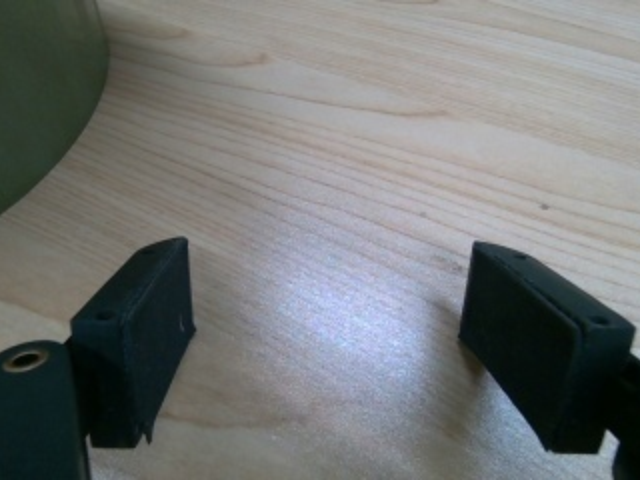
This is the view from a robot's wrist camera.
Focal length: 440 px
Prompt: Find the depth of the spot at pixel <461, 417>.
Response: Roughly 10 centimeters.

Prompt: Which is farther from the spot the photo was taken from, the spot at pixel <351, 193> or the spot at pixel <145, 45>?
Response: Farther: the spot at pixel <145, 45>

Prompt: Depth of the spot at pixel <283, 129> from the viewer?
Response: It's about 14 centimeters away.

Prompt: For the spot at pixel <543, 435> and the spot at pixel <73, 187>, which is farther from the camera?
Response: The spot at pixel <73, 187> is deeper.

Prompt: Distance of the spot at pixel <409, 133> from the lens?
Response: I'd say 14 centimeters.

